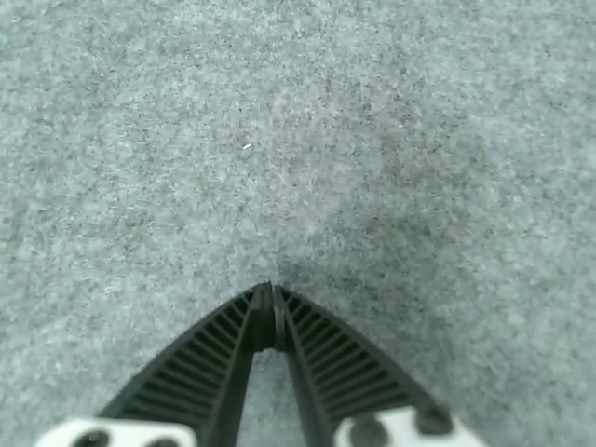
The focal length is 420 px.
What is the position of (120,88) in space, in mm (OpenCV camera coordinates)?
(-74, -57, 177)

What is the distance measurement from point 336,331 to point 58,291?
10.7 cm

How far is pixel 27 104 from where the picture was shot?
17.3cm

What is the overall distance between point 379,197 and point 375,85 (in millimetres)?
53

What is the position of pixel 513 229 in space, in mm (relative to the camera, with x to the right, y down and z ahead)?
(87, 2, 169)

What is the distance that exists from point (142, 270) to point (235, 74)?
0.091 m

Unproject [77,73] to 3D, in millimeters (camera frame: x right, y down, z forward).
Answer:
(-92, -64, 178)

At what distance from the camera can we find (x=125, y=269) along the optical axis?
0.512ft

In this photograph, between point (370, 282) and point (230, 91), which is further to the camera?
point (230, 91)

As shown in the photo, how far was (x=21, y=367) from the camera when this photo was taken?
144mm

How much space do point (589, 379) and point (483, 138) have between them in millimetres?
101

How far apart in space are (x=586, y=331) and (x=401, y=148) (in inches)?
3.90

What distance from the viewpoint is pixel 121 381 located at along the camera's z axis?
0.145 m

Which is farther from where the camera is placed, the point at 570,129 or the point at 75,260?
the point at 570,129

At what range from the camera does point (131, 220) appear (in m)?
0.162

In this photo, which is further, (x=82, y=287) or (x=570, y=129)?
(x=570, y=129)

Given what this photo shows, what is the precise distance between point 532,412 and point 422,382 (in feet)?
0.131

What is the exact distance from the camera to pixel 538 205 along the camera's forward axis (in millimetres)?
173

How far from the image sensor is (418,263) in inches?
6.42

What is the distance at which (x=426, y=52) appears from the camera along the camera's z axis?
0.629 ft

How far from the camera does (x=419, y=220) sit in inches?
6.62
